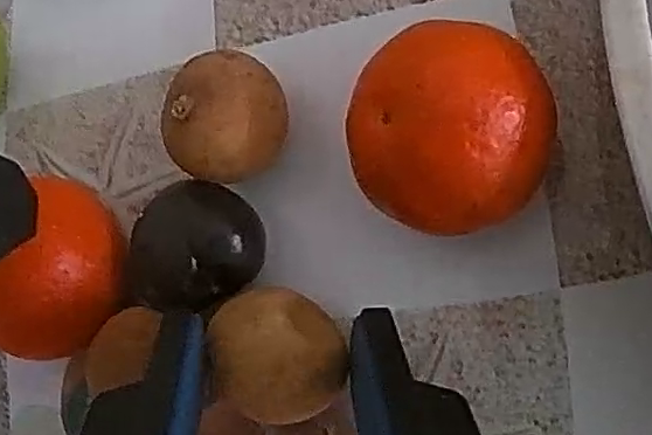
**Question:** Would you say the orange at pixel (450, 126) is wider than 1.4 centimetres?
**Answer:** Yes

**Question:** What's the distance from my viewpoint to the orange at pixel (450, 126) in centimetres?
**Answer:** About 10.7 centimetres from the camera.

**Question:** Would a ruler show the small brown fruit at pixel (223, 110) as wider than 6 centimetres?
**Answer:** No

